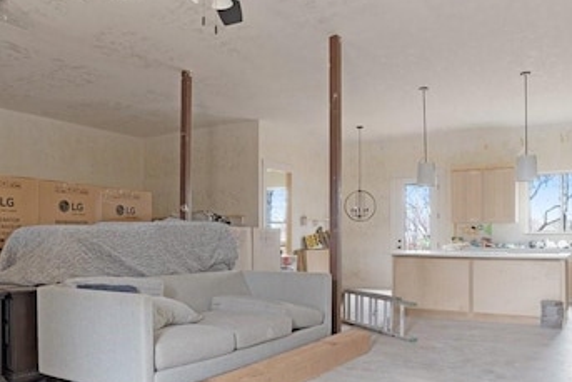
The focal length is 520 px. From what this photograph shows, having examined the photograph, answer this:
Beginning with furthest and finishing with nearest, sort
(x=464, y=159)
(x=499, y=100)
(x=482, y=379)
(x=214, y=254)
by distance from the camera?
(x=464, y=159), (x=499, y=100), (x=214, y=254), (x=482, y=379)

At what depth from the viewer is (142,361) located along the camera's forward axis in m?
2.56

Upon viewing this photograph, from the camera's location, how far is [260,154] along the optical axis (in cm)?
859

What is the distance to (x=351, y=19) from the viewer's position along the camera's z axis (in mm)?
4794

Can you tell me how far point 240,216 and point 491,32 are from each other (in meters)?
4.56

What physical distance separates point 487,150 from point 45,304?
8214 mm

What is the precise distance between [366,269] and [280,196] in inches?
87.6

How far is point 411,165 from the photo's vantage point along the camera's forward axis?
33.0ft

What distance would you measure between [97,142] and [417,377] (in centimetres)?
717

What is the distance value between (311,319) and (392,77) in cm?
354

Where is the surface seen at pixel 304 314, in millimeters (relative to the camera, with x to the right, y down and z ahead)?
(141, 998, 4095)

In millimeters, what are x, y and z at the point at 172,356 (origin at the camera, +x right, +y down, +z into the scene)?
(-621, 902, 2710)

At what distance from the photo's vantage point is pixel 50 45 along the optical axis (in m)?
5.27

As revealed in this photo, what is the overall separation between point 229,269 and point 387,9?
2.60m

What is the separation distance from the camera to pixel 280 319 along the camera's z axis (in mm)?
3740

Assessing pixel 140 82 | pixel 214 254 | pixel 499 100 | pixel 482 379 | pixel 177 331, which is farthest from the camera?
pixel 499 100

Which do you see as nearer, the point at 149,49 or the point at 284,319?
the point at 284,319

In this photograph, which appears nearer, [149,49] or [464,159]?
[149,49]

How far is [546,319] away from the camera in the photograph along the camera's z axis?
5.86 m

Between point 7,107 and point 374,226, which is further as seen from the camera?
point 374,226

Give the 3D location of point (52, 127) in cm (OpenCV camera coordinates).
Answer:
(-375, -99, 826)

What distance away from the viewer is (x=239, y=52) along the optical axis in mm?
5594

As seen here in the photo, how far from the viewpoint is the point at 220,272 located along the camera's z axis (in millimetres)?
4418
